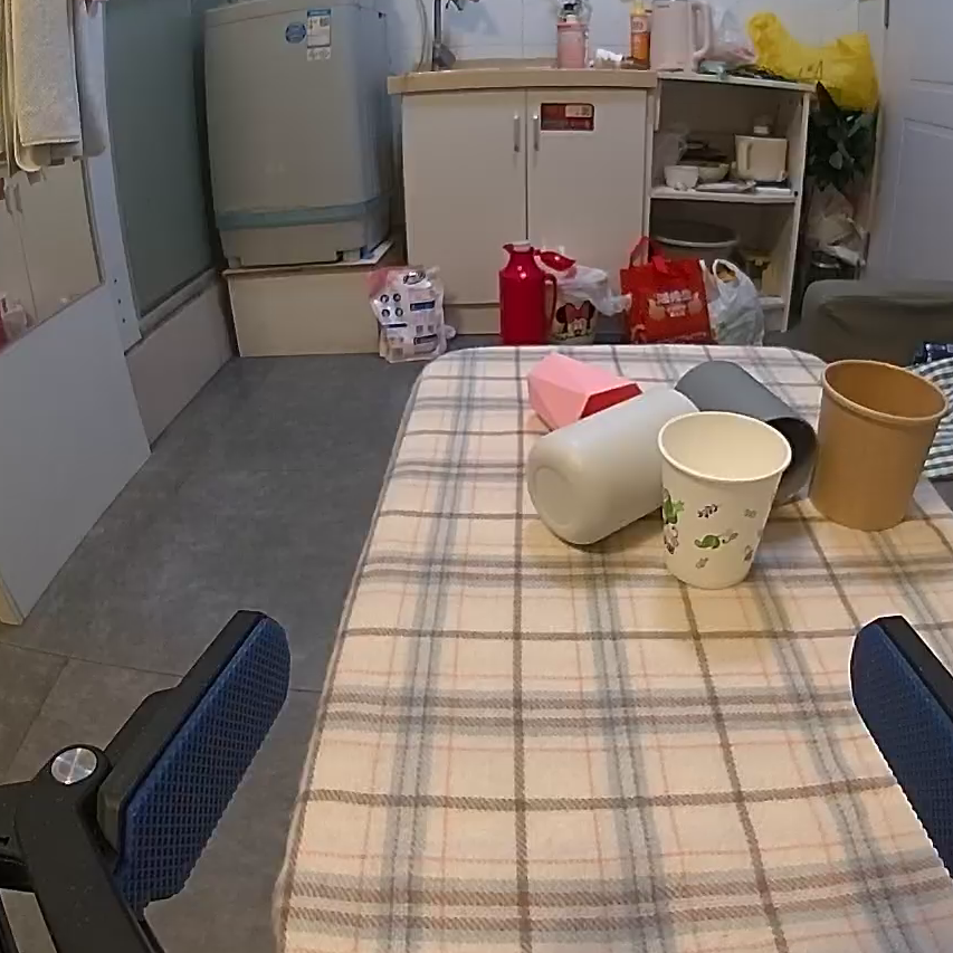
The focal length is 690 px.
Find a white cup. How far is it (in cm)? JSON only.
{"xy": [714, 529], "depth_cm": 35.0}
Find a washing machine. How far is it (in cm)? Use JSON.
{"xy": [292, 59], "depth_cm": 155.5}
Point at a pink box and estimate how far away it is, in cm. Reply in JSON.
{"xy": [565, 388], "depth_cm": 47.9}
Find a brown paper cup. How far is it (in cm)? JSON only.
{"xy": [882, 438], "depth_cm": 38.4}
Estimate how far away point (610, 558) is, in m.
0.401
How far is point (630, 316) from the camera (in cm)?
190.5
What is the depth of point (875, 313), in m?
1.084
